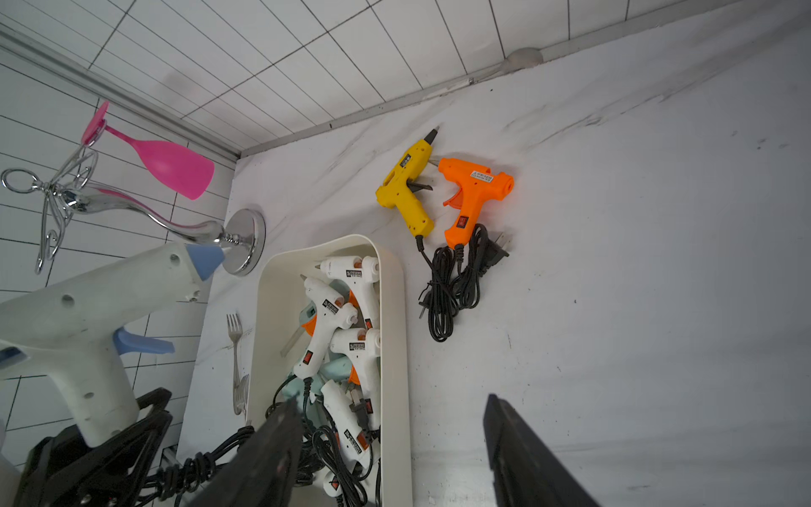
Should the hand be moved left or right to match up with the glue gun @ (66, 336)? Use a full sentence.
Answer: From the hand's current position, the glue gun @ (66, 336) is to the left.
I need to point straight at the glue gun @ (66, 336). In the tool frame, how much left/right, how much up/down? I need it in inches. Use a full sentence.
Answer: The in-plane displacement from the gripper axis to the glue gun @ (66, 336) amounts to 10.6 inches to the left and 2.8 inches down.
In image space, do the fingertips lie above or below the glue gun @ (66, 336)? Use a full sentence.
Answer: In the picture, the fingertips are below the glue gun @ (66, 336).
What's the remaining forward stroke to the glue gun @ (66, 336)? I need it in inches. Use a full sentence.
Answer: Along the gripper's pointing direction, the glue gun @ (66, 336) lies ahead of the fingertips by 4.5 inches.
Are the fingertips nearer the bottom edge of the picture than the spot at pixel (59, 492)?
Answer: No.
